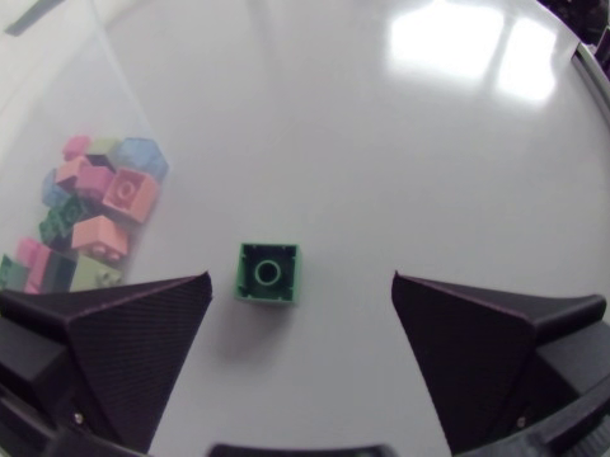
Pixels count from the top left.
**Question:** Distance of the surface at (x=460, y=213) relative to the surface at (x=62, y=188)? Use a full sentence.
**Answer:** As the crow flies, the surface at (x=62, y=188) to the surface at (x=460, y=213) is 23.0 centimetres.

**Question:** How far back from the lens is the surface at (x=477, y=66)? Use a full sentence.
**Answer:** The surface at (x=477, y=66) lies at roughly 21.9 centimetres from the camera.

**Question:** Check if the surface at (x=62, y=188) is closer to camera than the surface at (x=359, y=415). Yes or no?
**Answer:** Yes.

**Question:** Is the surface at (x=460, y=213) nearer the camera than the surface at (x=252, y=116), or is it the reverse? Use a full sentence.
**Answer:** Of the two, the surface at (x=460, y=213) and the surface at (x=252, y=116), the one nearest the camera is the surface at (x=460, y=213).

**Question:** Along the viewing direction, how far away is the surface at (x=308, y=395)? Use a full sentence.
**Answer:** The distance between the camera and the surface at (x=308, y=395) comes out to 14.0 centimetres.

